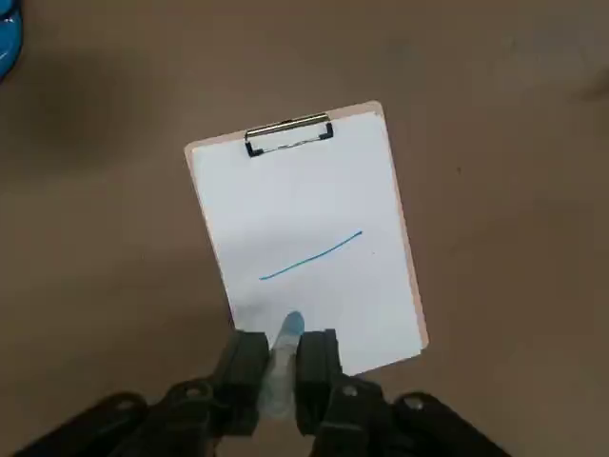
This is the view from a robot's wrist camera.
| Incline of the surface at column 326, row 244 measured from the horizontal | 1° |
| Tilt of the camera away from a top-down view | 13° |
